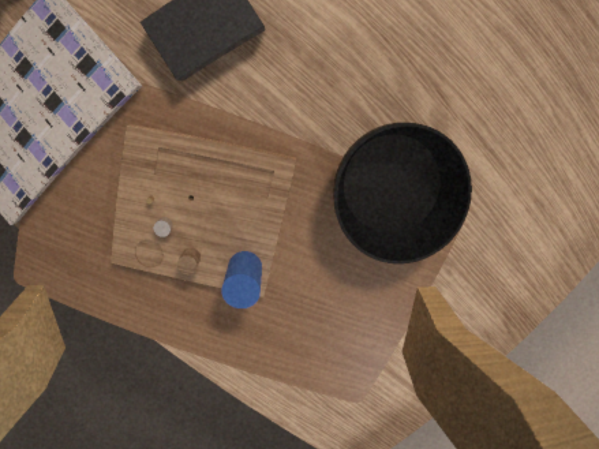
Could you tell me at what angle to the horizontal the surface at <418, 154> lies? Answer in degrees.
0°
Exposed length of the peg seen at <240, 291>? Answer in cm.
6.1 cm
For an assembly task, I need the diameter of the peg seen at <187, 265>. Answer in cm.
2.2 cm
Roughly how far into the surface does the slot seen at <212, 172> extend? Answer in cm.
0.3 cm
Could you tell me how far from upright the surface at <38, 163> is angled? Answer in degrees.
90°
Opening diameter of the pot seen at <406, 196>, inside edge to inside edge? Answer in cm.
13.6 cm
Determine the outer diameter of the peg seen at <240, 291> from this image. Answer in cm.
3.8 cm
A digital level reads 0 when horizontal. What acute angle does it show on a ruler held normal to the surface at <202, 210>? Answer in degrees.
90°
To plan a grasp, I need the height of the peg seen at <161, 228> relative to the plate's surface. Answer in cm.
1.3 cm
